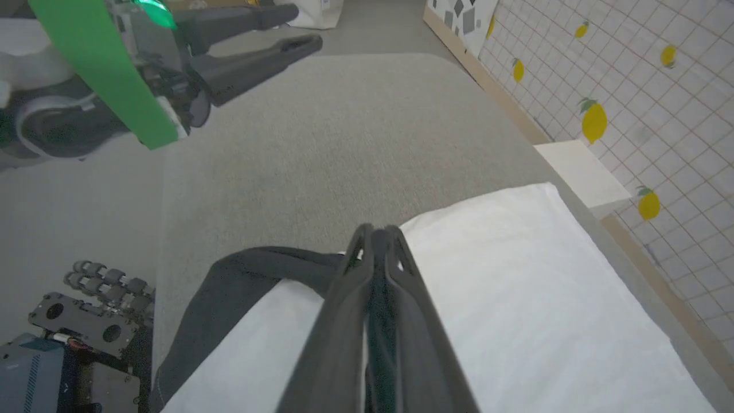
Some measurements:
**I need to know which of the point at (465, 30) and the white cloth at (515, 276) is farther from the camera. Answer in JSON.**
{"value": "point at (465, 30)"}

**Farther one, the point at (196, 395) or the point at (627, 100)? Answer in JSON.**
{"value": "point at (627, 100)"}

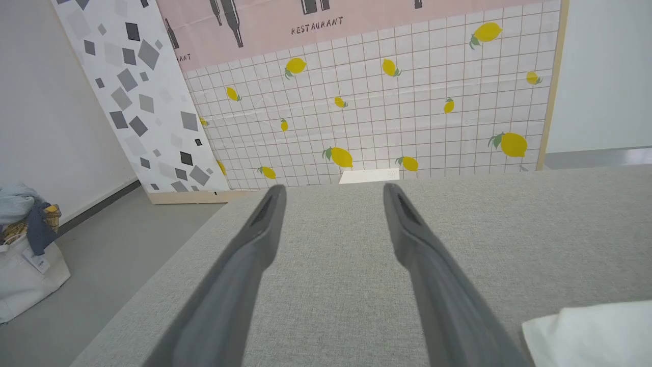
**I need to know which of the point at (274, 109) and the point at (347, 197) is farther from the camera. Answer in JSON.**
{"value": "point at (274, 109)"}

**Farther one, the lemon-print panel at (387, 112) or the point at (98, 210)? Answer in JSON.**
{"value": "point at (98, 210)"}

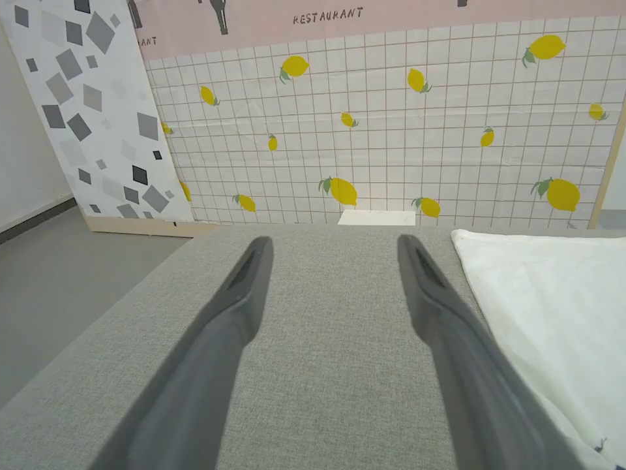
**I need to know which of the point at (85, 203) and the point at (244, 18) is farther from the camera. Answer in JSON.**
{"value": "point at (85, 203)"}

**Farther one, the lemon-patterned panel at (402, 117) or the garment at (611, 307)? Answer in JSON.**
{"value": "lemon-patterned panel"}

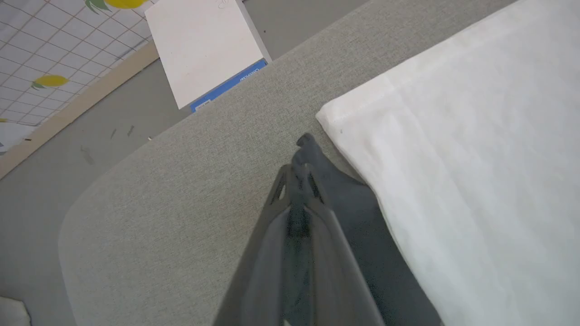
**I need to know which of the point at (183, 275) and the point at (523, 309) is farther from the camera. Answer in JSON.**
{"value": "point at (183, 275)"}

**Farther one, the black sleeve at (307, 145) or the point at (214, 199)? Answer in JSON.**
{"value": "point at (214, 199)"}

